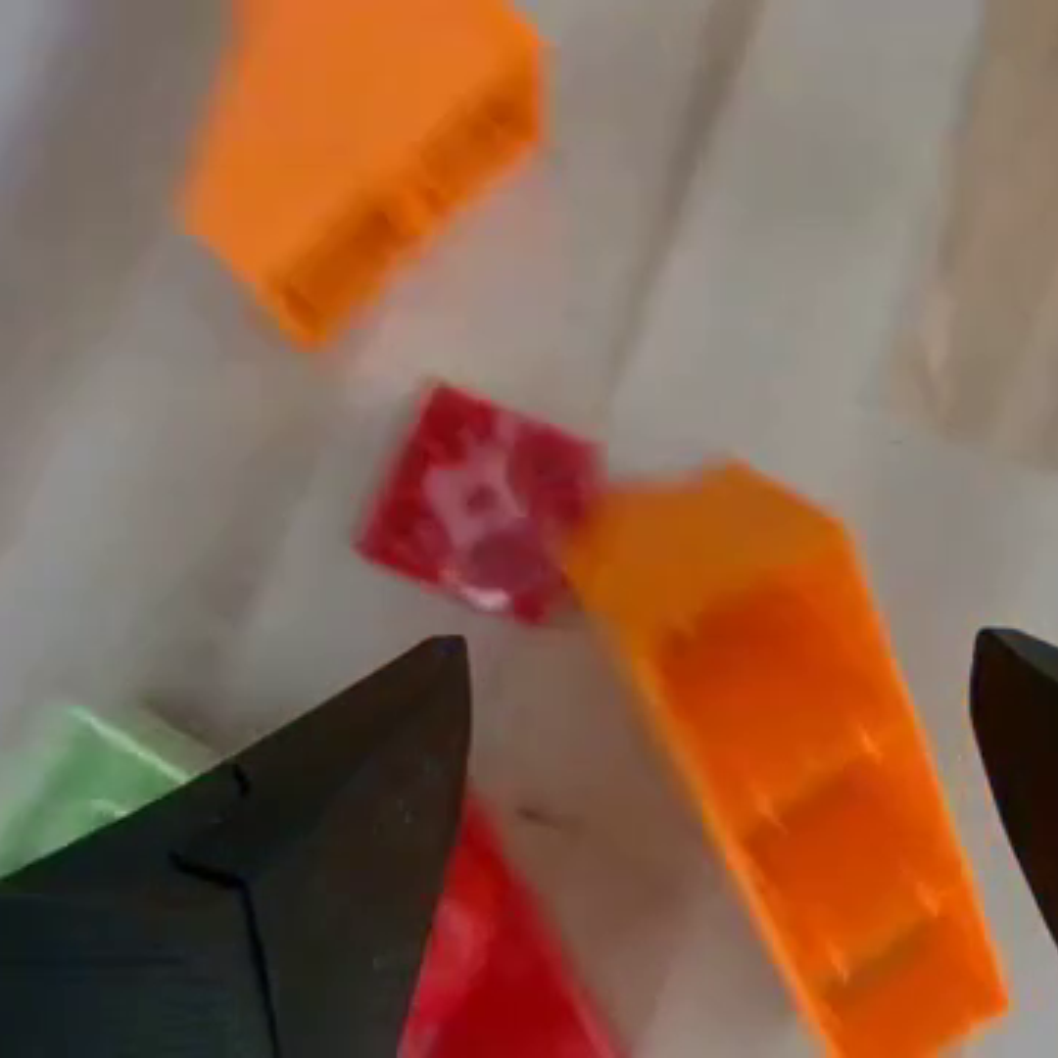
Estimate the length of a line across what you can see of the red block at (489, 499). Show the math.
True size ≈ 3.2 cm
Opposite edges: (450, 598), (523, 415)
Size in pixels = √((523 - 450)² + (598 - 415)²) = 197 px
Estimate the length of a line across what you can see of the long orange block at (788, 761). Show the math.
True size ≈ 3.1 cm
Opposite edges: (701, 808), (908, 697)
Size in pixels = √((908 - 701)² + (808 - 697)²) = 235 px
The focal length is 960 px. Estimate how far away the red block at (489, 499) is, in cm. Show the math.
Distance from the camera = focal length × true size / size in pixels = 960 × 3.2 / 197 = 15.6 cm
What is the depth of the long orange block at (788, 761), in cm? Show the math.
Distance from the camera = focal length × true size / size in pixels = 960 × 3.1 / 235 = 12.7 cm
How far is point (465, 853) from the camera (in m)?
0.14
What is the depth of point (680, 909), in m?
0.17
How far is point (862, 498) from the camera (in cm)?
18.0
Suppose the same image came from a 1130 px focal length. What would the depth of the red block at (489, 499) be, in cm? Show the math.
Distance from the camera = focal length × true size / size in pixels = 1130 × 3.2 / 197 = 18.4 cm
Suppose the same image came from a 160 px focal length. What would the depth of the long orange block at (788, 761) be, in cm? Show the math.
Distance from the camera = focal length × true size / size in pixels = 160 × 3.1 / 235 = 2.1 cm
